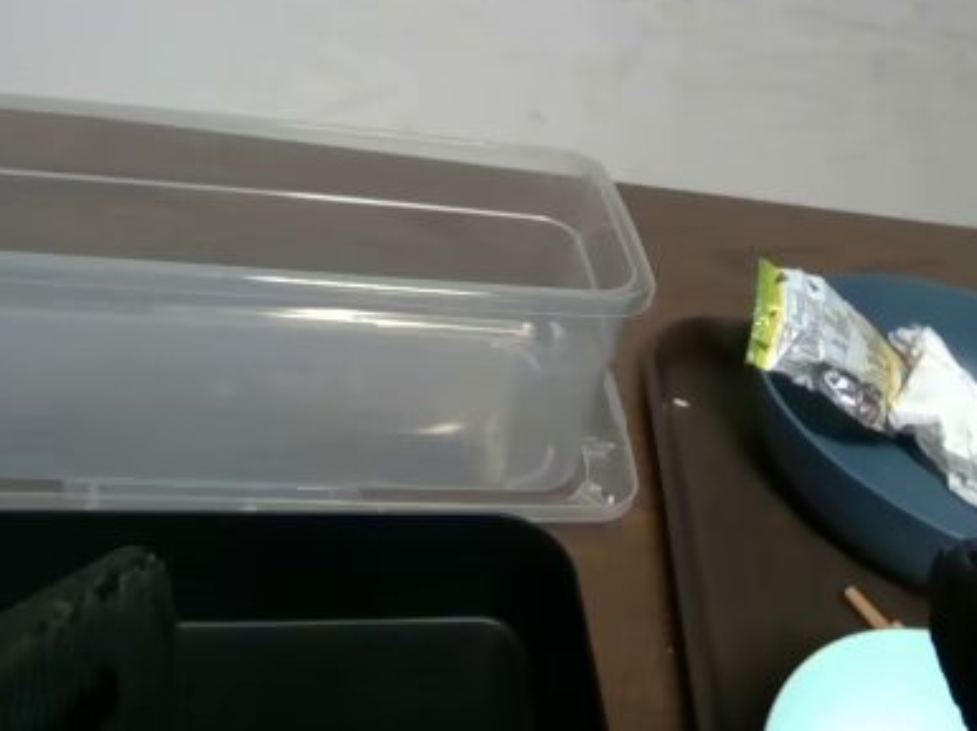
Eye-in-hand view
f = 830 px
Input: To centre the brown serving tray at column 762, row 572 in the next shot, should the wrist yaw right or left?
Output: right
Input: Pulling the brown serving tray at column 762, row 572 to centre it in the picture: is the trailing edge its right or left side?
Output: right
